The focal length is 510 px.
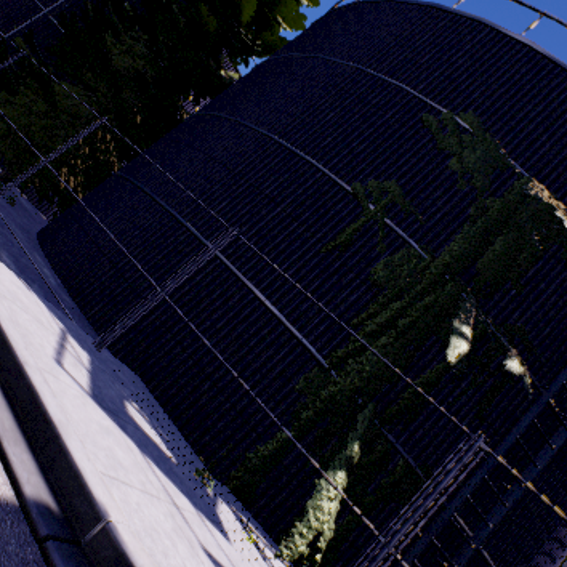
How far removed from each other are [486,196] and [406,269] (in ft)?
8.52

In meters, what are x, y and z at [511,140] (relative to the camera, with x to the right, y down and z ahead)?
(5.20, -3.33, 11.61)

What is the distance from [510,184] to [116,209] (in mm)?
9409

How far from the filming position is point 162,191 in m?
12.5

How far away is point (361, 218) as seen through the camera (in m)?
11.0

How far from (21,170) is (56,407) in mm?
15420

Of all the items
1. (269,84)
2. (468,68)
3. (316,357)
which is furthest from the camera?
(269,84)

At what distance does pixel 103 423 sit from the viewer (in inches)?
208

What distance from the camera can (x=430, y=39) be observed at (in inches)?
512

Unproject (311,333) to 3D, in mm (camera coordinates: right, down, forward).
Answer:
(546, 933, 10310)

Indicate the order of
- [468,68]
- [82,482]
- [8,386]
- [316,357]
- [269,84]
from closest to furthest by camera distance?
1. [82,482]
2. [8,386]
3. [316,357]
4. [468,68]
5. [269,84]

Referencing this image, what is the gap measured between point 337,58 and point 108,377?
34.8ft

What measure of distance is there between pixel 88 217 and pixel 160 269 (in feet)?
11.6

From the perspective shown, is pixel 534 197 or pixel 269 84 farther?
pixel 269 84

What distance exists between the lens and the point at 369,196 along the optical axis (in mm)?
11194

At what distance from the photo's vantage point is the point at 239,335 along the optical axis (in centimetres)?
1030

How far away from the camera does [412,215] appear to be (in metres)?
11.1

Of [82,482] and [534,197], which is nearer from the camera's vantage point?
[82,482]

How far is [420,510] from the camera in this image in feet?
20.2

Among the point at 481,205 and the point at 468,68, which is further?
the point at 468,68

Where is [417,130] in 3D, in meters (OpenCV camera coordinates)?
(3.11, -3.62, 11.75)

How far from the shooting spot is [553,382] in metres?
11.3

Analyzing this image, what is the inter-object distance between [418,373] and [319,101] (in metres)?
7.00
